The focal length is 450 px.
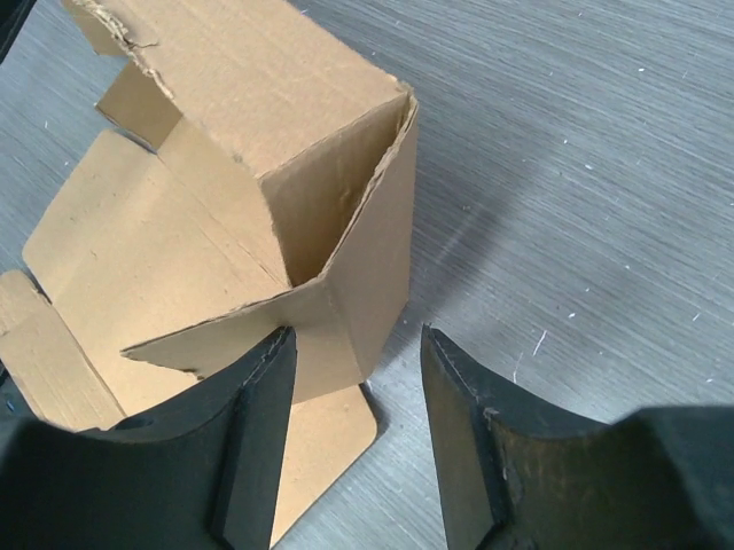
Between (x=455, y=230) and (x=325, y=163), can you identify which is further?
(x=455, y=230)

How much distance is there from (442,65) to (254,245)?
0.188 m

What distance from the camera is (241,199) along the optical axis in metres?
0.356

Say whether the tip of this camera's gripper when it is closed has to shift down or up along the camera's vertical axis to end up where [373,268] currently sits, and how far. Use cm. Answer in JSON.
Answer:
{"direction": "up", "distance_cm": 2.2}

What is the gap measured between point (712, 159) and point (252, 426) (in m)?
0.286

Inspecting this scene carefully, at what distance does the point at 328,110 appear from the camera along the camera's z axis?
5.22 inches

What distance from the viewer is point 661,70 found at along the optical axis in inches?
10.32

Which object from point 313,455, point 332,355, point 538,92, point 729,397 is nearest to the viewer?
point 332,355

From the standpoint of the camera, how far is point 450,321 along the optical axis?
29.2cm

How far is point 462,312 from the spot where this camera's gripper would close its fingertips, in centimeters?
15.6

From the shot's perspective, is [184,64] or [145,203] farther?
[145,203]

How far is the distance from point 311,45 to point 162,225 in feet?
0.930

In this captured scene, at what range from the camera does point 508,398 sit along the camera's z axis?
0.086 m

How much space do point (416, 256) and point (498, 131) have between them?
0.318 feet

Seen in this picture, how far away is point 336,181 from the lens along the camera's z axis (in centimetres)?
14.0

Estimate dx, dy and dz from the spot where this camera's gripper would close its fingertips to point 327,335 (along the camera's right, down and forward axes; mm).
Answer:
(-11, 4, 26)

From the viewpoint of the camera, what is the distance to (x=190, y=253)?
0.369 metres

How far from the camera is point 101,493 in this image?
0.152 ft

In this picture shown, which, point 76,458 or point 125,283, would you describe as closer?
point 76,458

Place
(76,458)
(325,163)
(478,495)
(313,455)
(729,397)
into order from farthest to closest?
(313,455) → (729,397) → (325,163) → (478,495) → (76,458)

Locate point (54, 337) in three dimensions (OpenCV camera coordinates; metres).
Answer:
(-0.285, 0.053, 0.415)

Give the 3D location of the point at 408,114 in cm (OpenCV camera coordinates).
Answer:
(1.5, -5.1, 13.9)

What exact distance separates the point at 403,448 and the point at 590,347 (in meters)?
0.132

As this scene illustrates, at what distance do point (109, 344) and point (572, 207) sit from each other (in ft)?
1.253

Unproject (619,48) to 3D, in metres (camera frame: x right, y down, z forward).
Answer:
(0.158, -0.141, 0.271)

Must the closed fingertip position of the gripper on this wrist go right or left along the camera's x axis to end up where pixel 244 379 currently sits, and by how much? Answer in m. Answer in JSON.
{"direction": "left", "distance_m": 0.023}

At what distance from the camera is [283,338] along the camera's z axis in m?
0.132
